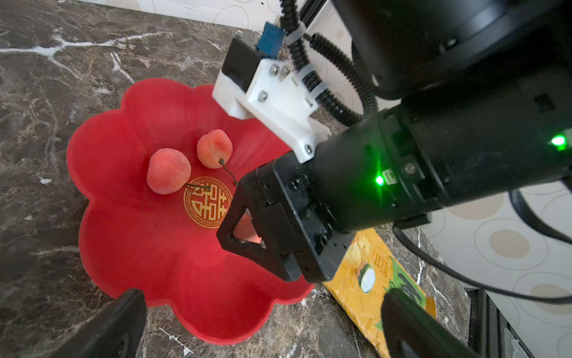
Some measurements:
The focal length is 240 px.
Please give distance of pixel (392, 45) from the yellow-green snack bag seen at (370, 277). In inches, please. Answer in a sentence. distance from pixel (392, 45) to the yellow-green snack bag seen at (370, 277) is roughly 12.3 inches
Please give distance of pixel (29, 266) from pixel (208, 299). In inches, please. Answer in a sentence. distance from pixel (29, 266) to pixel (208, 299) is roughly 5.2 inches
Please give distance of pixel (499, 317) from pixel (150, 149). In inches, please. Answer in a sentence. distance from pixel (499, 317) to pixel (150, 149) is roughly 28.9 inches
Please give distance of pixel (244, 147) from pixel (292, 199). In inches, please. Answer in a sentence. distance from pixel (244, 147) to pixel (292, 199) is roughly 8.0 inches
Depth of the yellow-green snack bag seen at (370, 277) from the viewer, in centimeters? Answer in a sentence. In camera coordinates, the yellow-green snack bag seen at (370, 277) has a depth of 34.4 centimeters.
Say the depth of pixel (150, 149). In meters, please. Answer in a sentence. The distance from the camera to pixel (150, 149) is 0.245 meters.
